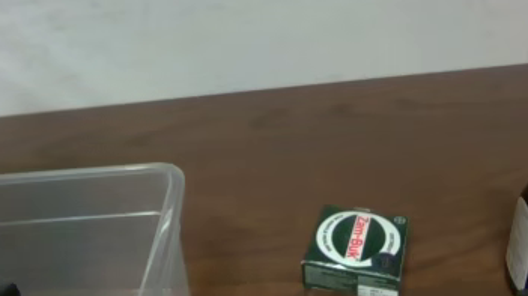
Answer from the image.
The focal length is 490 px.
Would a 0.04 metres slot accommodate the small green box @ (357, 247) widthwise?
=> no
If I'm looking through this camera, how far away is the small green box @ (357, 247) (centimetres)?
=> 32 centimetres
